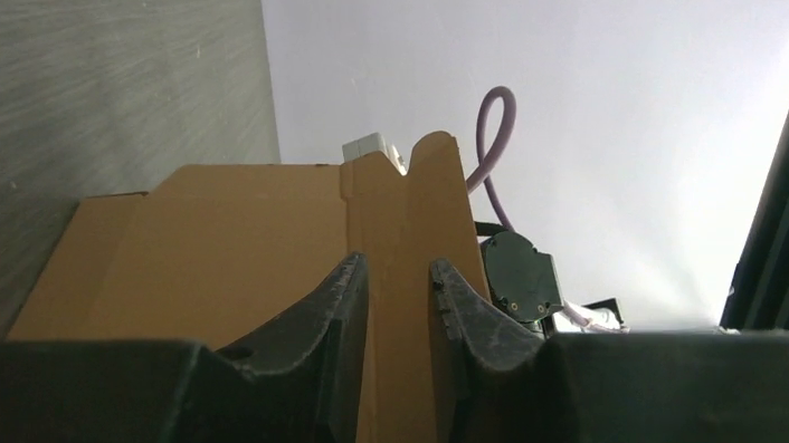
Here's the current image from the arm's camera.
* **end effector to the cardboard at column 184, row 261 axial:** 29 mm.
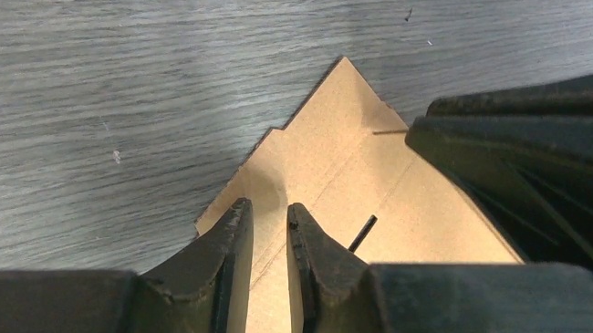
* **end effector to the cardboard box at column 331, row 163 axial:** 23 mm.
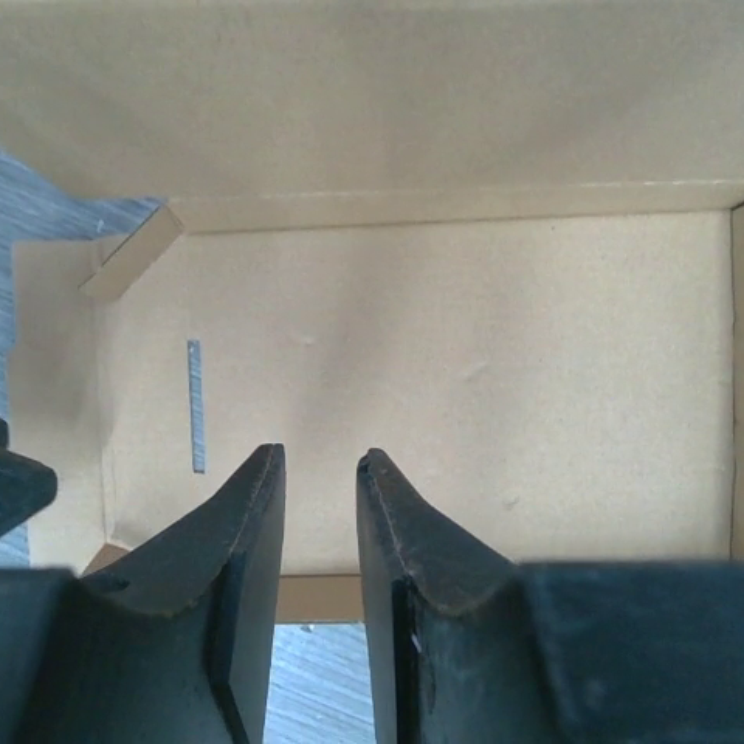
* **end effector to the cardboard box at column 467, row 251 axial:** 108 mm.
